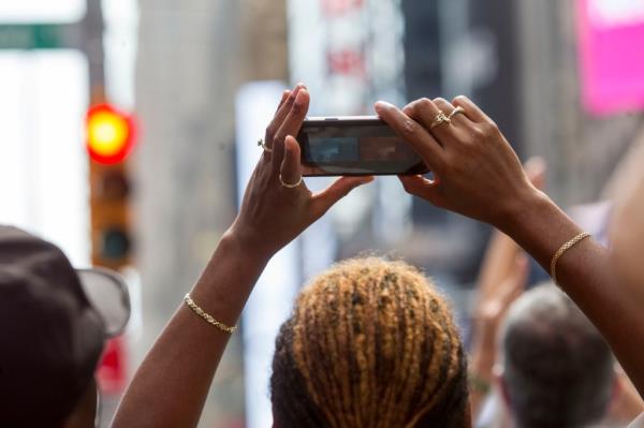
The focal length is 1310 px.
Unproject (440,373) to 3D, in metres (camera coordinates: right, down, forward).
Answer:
(0.20, 0.26, 2.16)

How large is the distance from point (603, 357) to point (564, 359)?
0.11m

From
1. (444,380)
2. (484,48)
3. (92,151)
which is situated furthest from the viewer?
(484,48)

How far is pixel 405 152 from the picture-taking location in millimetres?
2387

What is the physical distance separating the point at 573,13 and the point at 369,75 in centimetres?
3325

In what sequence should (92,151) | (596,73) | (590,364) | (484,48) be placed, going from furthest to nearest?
(484,48) > (596,73) > (92,151) > (590,364)

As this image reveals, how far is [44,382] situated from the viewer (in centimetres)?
212

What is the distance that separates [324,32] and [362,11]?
249cm

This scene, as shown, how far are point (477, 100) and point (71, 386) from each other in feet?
117

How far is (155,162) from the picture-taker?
1305 cm

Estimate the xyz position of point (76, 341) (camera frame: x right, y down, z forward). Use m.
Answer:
(-0.41, 0.21, 2.19)

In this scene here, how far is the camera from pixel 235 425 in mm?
19484

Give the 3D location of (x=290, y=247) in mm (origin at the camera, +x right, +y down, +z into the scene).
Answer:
(-623, 655, 25750)

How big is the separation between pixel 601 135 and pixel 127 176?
11.1m

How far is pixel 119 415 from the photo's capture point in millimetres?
2438

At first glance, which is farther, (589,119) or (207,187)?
(589,119)

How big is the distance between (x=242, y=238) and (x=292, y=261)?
22.8 metres

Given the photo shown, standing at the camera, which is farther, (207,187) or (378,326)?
(207,187)

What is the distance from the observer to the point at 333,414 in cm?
215

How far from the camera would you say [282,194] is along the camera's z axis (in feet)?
8.01

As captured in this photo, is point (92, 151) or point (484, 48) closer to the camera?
point (92, 151)

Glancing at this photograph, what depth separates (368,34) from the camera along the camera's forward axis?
5228 cm

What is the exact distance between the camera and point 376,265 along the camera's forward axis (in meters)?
2.37
